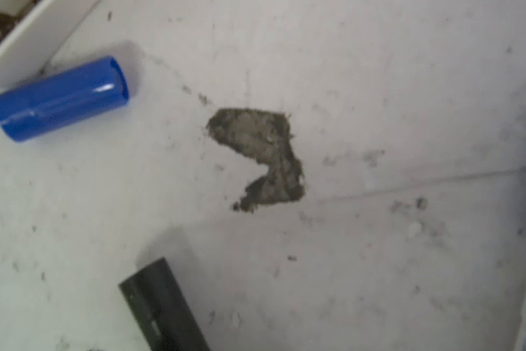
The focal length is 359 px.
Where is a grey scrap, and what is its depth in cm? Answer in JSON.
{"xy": [260, 156], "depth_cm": 10.1}
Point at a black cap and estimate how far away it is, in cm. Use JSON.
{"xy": [171, 346], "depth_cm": 9.3}
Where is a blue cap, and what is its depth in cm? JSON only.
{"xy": [62, 98], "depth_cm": 9.7}
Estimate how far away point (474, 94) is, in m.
0.095
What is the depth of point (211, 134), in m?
0.103
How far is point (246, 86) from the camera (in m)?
0.102
